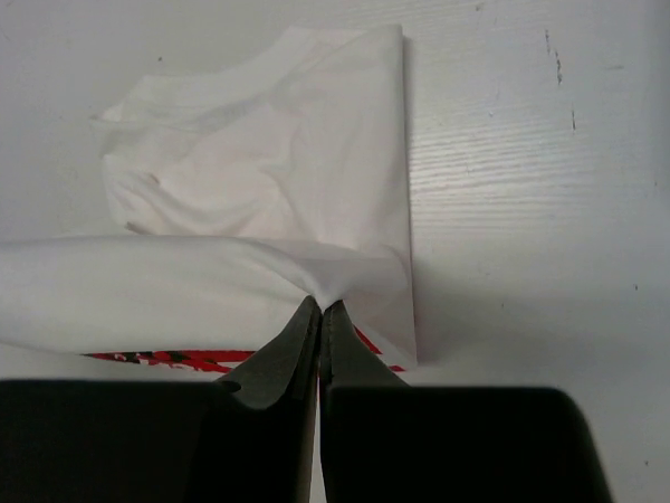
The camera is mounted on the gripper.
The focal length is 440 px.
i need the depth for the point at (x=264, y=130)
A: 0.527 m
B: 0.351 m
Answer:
B
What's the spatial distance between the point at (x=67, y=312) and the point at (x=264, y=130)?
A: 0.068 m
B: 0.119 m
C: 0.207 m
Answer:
C
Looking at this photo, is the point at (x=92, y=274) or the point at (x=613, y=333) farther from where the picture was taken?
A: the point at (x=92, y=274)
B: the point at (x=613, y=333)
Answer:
B
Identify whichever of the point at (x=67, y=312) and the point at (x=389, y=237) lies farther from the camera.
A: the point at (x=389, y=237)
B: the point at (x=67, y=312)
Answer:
A
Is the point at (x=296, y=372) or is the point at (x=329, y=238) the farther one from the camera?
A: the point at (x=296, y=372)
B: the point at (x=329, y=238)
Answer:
B
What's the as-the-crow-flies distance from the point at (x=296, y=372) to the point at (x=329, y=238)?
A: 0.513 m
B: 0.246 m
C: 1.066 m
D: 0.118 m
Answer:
B
